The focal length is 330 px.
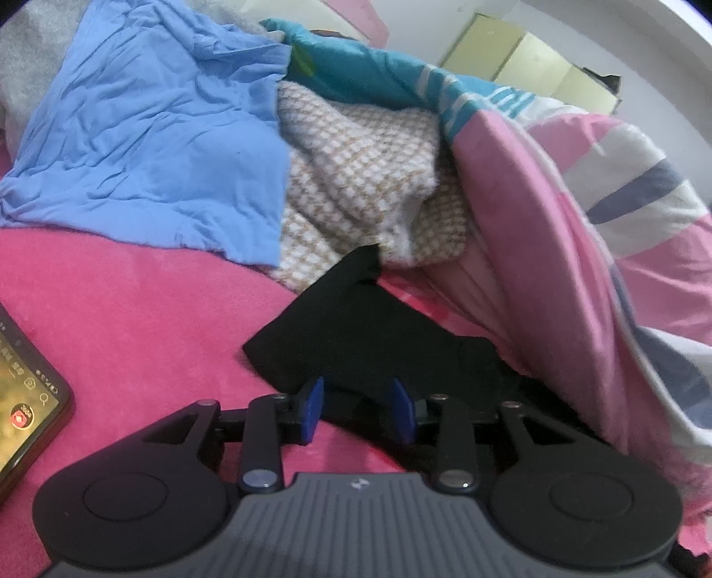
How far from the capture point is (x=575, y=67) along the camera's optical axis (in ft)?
4.232

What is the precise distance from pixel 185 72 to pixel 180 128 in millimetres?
66

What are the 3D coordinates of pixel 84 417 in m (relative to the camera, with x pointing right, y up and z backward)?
(-0.100, -0.042, -0.086)

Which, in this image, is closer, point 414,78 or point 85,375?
point 85,375

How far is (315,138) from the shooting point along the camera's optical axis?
0.869ft

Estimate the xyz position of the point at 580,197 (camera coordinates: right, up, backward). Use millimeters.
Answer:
(252, 120, -301)

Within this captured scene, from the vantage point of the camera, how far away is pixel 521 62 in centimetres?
139.3

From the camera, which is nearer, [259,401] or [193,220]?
[259,401]

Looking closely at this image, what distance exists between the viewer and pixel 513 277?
0.962 ft

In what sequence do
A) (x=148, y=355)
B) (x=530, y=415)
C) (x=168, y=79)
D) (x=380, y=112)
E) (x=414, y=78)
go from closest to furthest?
(x=530, y=415) < (x=148, y=355) < (x=168, y=79) < (x=414, y=78) < (x=380, y=112)

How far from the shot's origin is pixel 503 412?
8.5 cm

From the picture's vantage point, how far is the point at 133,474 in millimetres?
53

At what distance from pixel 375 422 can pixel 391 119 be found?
0.948 feet

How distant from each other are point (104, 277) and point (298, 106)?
0.793ft

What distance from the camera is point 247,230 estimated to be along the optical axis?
23.4cm

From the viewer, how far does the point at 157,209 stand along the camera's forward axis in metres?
0.206

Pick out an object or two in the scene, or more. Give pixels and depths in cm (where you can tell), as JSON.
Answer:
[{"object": "quilt", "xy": [556, 200], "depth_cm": 25.7}, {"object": "pink sheet", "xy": [134, 303], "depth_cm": 14.0}, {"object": "blue garment", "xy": [147, 134], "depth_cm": 20.4}, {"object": "checked knit", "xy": [356, 187], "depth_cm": 25.5}, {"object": "black cloth", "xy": [356, 329]}, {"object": "phone", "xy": [27, 391]}]

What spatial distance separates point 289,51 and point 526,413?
0.391 meters
